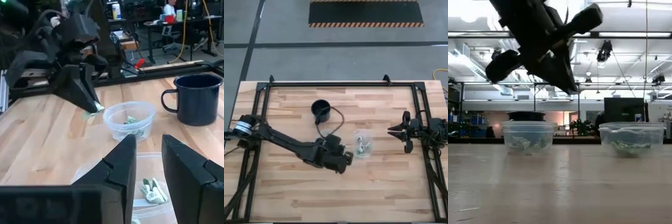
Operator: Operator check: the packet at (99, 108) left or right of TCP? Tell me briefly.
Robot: Left!
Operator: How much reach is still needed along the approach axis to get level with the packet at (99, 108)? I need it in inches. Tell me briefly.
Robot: Approximately 7.8 inches.
